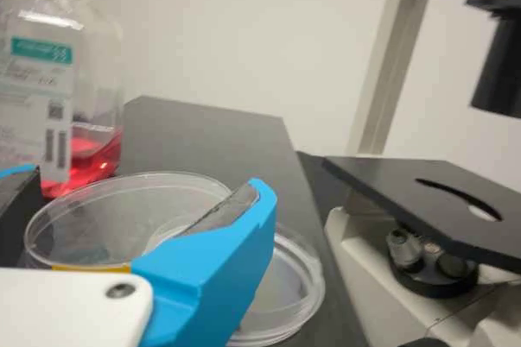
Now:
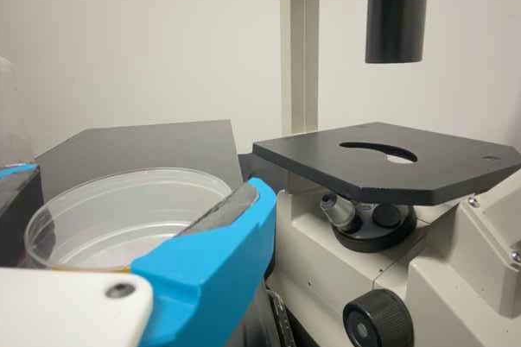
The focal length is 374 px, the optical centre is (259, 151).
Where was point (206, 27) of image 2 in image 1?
[271, 17]
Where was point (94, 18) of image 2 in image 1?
out of view
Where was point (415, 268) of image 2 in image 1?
[483, 330]
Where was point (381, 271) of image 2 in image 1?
[437, 320]
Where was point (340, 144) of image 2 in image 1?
[417, 179]
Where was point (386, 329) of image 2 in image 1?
out of view
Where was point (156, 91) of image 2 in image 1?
[207, 70]
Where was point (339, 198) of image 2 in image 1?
[410, 236]
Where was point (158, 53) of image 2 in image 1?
[218, 32]
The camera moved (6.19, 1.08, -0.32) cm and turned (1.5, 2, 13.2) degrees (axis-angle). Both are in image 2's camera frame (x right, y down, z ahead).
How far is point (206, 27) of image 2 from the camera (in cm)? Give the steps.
In image 1: (271, 17)
Lens distortion: small
Without the rotation = (271, 17) rotated by (-1.5, -2, -13.2) degrees = (228, 30)
Disparity in x = 228 - 206 = 22 px
Pixels from centre = 228 - 259 = -31 px
Depth = (focal length * move right - pixels from centre * move ahead) / disparity = (374 * 6.19 - (-31) * (-0.32)) / 22 = (2315.06 - 9.92) / 22 = 2305.14 / 22 = 104.8 cm
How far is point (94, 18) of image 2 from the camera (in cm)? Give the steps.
In image 1: out of view, so can't triangulate
Estimated depth ≈ 103.3 cm
